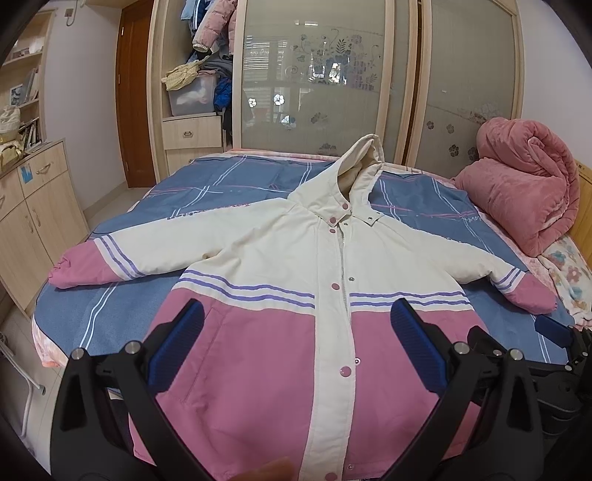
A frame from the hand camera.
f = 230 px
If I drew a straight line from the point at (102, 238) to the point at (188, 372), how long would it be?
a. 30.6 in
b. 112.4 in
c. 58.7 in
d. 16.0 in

d

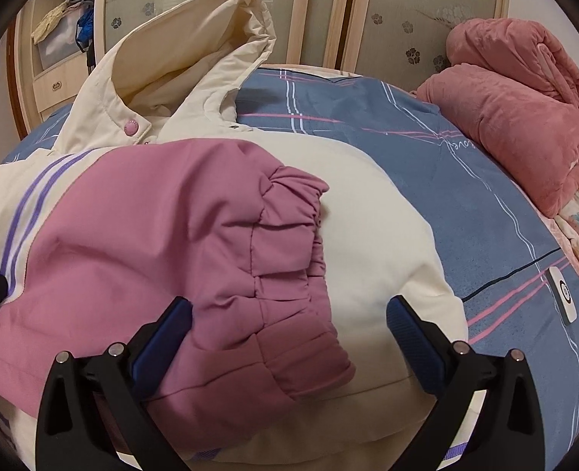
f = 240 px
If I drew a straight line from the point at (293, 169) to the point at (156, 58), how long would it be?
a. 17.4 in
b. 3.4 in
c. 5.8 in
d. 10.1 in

d

